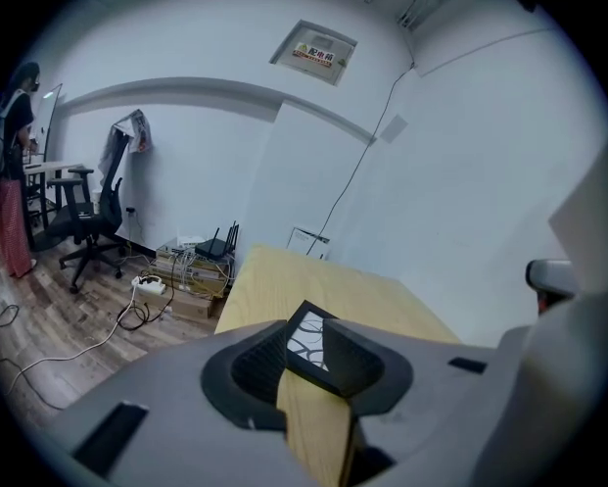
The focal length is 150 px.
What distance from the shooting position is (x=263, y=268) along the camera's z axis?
1.010ft

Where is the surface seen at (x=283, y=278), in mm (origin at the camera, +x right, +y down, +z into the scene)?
(-43, 74, 303)

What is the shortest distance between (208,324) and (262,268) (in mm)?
815

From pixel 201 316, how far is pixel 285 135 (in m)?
1.23

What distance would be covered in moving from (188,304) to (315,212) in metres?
1.00

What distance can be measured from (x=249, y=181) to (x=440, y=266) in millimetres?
1095

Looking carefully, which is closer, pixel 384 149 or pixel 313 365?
pixel 313 365

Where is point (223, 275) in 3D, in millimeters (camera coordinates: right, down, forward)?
(-530, 214, 893)

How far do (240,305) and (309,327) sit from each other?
104 mm

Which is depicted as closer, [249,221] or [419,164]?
[419,164]

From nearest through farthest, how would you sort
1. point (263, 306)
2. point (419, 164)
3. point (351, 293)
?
point (263, 306) < point (351, 293) < point (419, 164)

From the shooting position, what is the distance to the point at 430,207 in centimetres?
50.1

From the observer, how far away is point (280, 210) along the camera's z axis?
94.5cm

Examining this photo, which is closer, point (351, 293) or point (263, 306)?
point (263, 306)

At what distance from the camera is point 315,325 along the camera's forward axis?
19.2cm

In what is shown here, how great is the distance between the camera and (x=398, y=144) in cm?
72.8

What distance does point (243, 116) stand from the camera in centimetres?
74.4

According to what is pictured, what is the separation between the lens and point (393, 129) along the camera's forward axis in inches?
28.65

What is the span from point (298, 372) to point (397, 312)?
1.058 ft

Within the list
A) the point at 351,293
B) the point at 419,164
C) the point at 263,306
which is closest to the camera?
the point at 263,306

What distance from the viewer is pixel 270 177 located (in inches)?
33.75

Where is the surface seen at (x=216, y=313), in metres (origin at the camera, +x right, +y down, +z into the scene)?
(-0.588, 0.470, 0.857)

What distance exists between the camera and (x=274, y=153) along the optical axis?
2.644ft
